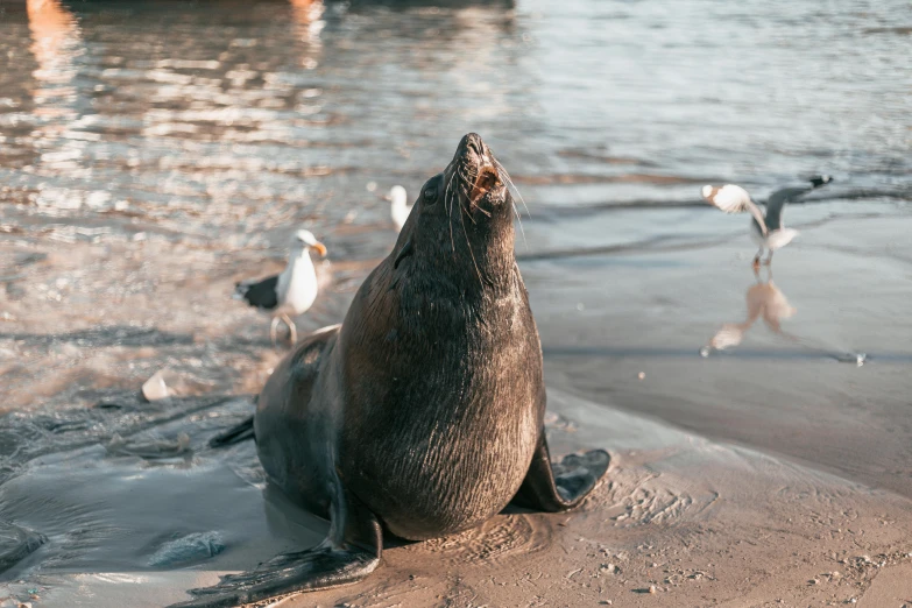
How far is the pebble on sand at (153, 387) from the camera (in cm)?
601.6
